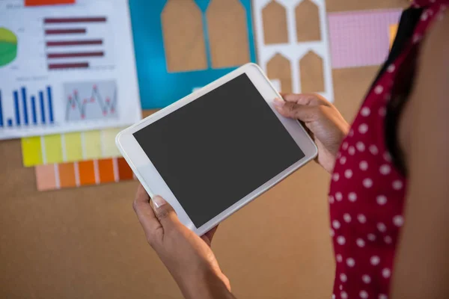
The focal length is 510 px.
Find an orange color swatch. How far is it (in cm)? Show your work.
Position in the image: (82, 173)
Edges: (36, 178), (130, 169)
Apparent size = √((130 − 36)² + (178 − 169)²) = 94 px
Real size ≈ 13.3 cm
Distance = focal length × real size / apparent size = 510 × 13.3 / 94 = 72.2 cm
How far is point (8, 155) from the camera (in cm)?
70.2
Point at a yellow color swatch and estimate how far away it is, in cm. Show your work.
Position in the image: (72, 146)
Edges: (72, 133), (74, 161)
Apparent size = √((74 − 72)² + (161 − 133)²) = 28 px
Real size ≈ 3.9 cm
Distance = focal length × real size / apparent size = 510 × 3.9 / 28 = 71.0 cm
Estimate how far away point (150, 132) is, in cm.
57.9
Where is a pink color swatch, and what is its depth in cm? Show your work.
Position in the image: (361, 37)
Edges: (331, 53), (400, 13)
Apparent size = √((400 − 331)² + (53 − 13)²) = 80 px
Real size ≈ 12.2 cm
Distance = focal length × real size / apparent size = 510 × 12.2 / 80 = 77.8 cm
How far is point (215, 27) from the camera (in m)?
0.744
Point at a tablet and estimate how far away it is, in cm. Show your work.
Position in the image: (216, 147)
Edges: (137, 176), (295, 120)
Apparent size = √((295 − 137)² + (176 − 120)²) = 168 px
Real size ≈ 19.3 cm
Distance = focal length × real size / apparent size = 510 × 19.3 / 168 = 58.6 cm
